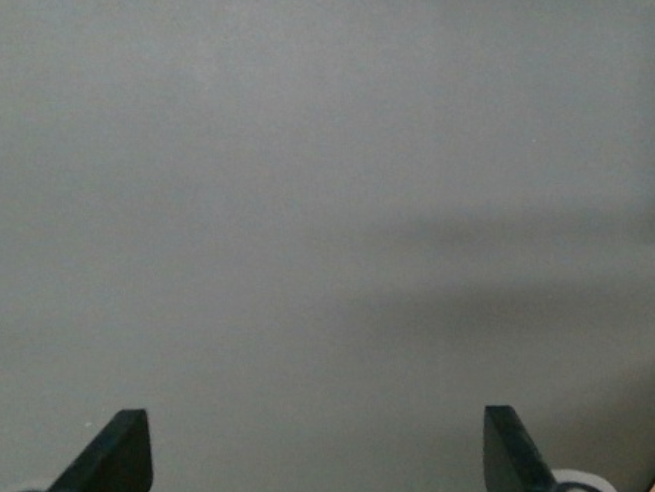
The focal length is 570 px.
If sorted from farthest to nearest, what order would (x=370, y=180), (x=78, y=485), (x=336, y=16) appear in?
(x=370, y=180)
(x=336, y=16)
(x=78, y=485)

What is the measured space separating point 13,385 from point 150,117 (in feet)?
1.061

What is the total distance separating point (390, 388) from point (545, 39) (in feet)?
1.221

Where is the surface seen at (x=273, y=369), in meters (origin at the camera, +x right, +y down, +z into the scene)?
(-0.056, 0.127, 0.598)

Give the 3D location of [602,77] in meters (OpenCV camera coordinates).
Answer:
(0.253, -0.155, 0.507)

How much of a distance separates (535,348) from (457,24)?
32.8 centimetres

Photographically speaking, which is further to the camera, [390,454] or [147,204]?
[390,454]

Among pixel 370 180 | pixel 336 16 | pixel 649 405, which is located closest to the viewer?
pixel 336 16

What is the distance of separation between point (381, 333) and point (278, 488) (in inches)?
8.42

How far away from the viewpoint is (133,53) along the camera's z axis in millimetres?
524

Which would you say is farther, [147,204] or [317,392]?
[317,392]

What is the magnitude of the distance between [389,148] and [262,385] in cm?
27.7

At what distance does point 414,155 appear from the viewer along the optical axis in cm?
53.4

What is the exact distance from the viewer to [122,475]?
0.445ft

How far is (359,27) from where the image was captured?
0.507 m

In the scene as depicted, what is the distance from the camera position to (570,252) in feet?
1.805

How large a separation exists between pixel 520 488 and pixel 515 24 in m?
0.477

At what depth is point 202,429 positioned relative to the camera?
0.621m

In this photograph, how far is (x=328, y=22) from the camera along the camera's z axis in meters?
0.508

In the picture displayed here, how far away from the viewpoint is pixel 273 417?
613 millimetres

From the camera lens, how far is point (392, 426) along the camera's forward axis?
608 mm

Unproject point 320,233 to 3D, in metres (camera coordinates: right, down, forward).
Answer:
(-0.007, -0.012, 0.558)

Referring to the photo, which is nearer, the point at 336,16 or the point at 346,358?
the point at 336,16
